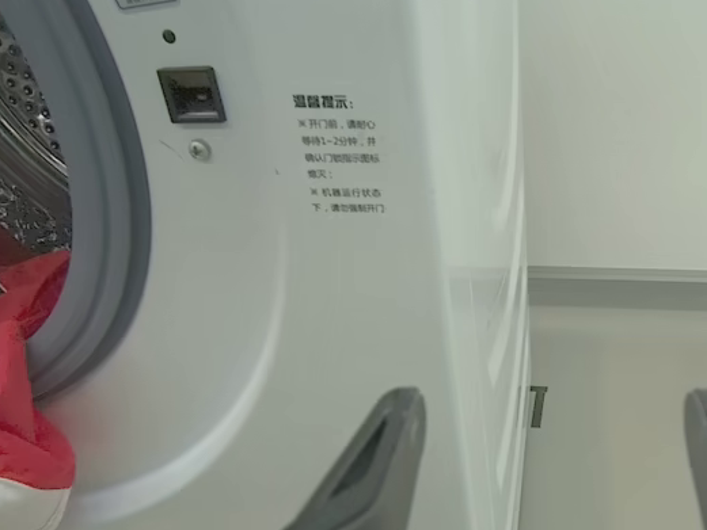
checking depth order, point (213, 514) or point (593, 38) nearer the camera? point (213, 514)
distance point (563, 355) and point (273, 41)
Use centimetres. 76.7 centimetres
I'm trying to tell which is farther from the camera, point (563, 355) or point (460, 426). point (563, 355)
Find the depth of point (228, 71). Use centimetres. 29.6 centimetres
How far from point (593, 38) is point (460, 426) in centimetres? 68.4 centimetres
